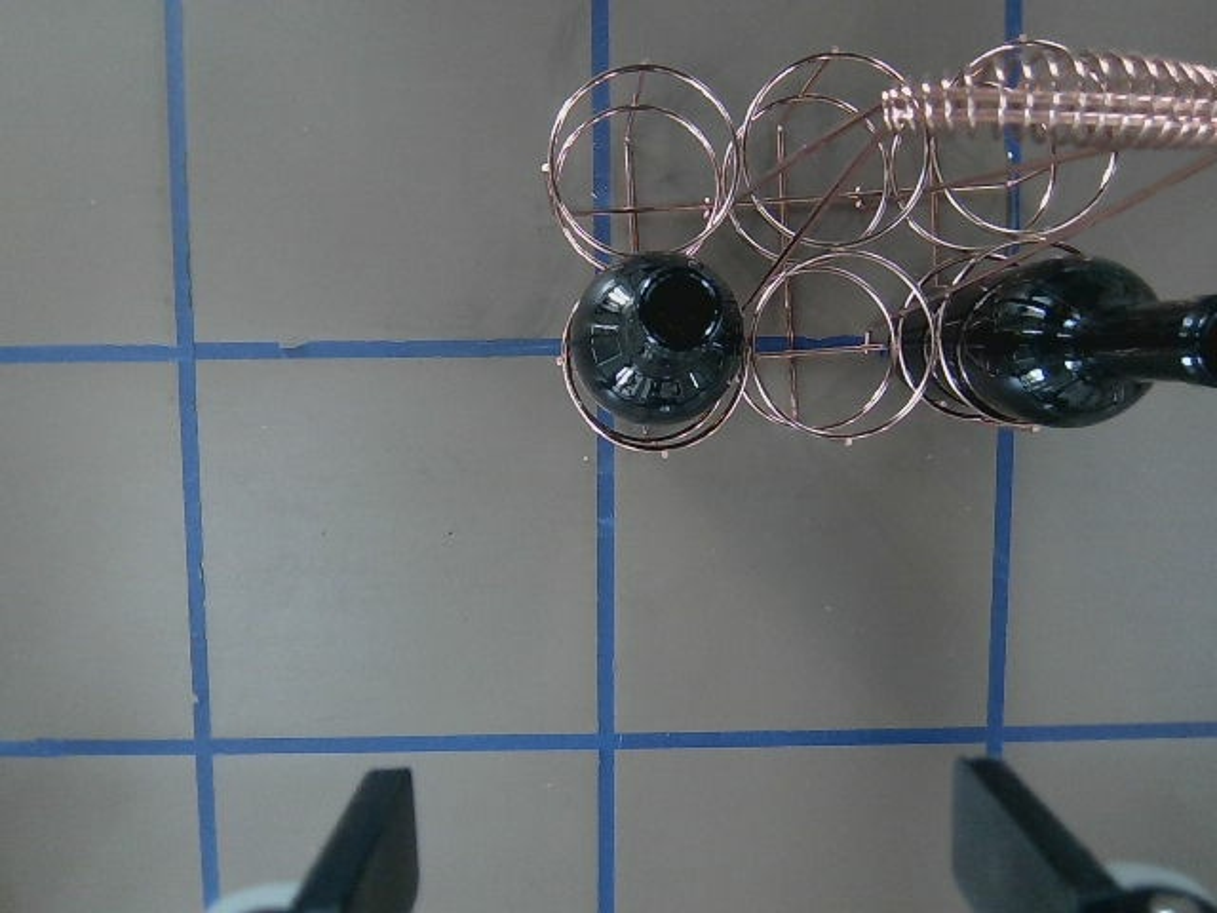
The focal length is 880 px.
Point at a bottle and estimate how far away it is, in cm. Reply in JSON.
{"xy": [656, 324], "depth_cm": 26.2}
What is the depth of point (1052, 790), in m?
0.546
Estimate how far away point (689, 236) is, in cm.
51.3
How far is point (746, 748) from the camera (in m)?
0.541
